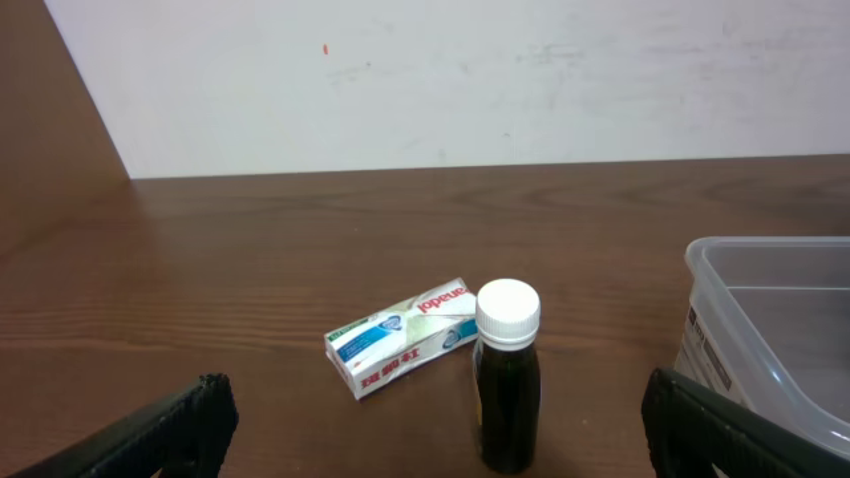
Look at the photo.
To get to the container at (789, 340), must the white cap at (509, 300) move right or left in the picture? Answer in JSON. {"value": "right"}
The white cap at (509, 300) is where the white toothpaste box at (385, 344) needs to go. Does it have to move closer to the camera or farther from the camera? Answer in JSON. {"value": "closer"}
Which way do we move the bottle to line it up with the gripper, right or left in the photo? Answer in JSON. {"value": "left"}
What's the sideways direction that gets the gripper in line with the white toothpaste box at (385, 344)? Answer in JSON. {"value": "left"}
